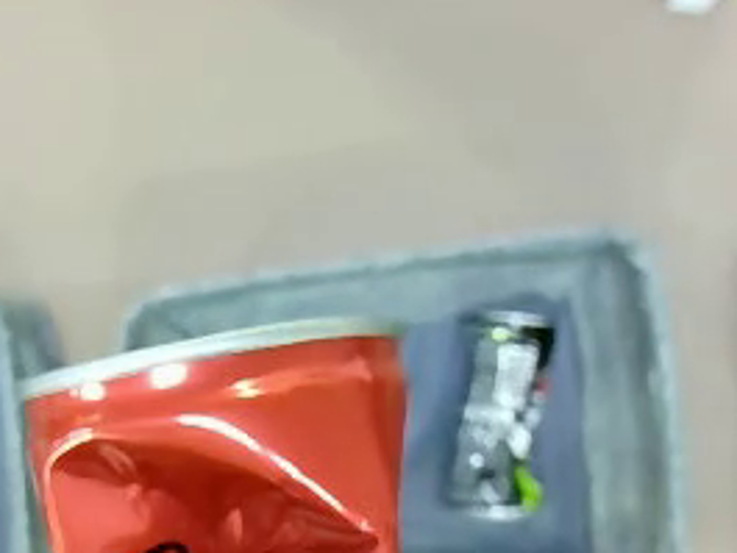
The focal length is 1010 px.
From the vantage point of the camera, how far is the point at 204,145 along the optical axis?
2.010 ft

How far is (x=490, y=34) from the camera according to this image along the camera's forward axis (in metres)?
0.61

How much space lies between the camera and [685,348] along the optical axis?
0.59 metres

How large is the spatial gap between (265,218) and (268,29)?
11.8cm

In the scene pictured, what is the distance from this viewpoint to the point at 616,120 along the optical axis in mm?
599

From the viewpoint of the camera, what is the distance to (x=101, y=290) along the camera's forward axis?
612mm

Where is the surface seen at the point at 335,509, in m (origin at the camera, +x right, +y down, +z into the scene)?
(-0.004, 0.028, 0.119)

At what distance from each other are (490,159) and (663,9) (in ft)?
0.48

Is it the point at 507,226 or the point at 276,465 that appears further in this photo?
the point at 507,226

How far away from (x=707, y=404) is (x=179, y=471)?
52.5cm

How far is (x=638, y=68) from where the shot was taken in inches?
23.64

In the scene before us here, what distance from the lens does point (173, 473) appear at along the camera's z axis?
11.7 centimetres

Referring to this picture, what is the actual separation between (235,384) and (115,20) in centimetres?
54.9

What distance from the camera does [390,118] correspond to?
23.90 inches

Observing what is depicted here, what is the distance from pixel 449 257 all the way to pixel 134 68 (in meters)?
0.24

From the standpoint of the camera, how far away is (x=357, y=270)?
52.3 cm

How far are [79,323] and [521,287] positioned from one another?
0.27 m

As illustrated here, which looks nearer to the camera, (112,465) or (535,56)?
(112,465)

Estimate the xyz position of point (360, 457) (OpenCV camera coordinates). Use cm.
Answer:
(-0.1, 2.1, 12.0)

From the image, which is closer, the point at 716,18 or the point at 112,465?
the point at 112,465

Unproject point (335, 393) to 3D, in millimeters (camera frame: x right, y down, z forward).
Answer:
(-4, 14, 121)
